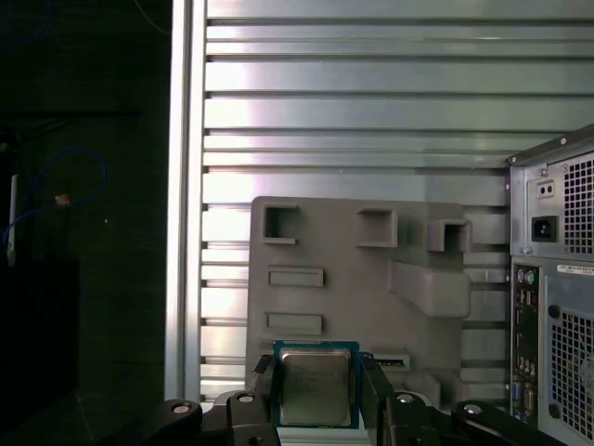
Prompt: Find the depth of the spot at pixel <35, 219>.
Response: 1.254 metres from the camera.

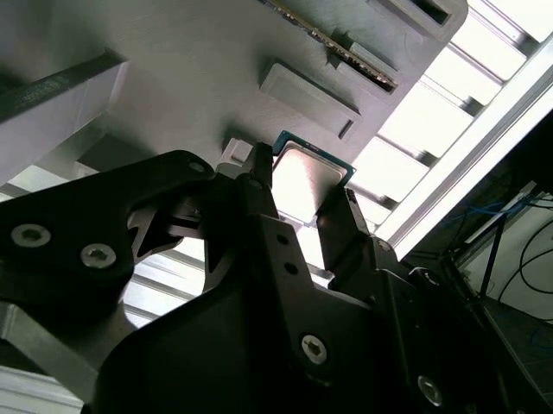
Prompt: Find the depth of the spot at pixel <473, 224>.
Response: 1.258 metres from the camera.

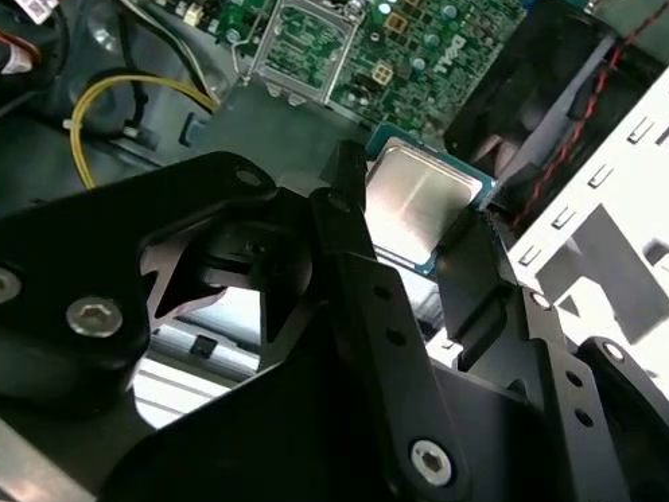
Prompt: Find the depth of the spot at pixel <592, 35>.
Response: 0.201 metres from the camera.

